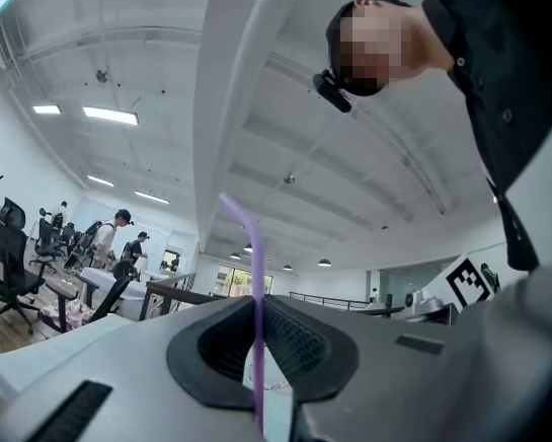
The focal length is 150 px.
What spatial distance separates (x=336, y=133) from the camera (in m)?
2.41

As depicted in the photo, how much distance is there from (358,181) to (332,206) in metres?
1.41

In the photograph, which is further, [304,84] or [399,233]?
[399,233]

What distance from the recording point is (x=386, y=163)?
277.4 cm

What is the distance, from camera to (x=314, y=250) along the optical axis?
7318 millimetres

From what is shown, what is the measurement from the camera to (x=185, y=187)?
4727 mm

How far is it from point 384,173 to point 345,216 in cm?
207.1

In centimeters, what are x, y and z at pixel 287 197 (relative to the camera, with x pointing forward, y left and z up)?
(452.1, -33.4, 70.8)

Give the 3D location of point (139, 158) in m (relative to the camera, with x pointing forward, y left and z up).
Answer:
(3.283, 3.949, 1.887)

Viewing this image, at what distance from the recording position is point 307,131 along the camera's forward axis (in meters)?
2.49

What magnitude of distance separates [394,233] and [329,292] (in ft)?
11.68

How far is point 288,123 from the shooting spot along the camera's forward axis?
7.821ft

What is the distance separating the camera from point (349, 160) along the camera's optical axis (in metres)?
2.95

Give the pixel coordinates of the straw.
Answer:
[257,303]

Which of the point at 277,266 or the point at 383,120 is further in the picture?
the point at 277,266

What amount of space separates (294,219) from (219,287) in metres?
4.16

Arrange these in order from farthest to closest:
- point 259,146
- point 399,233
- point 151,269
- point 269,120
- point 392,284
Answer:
point 392,284
point 399,233
point 151,269
point 259,146
point 269,120

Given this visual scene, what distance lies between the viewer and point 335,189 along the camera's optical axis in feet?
13.02
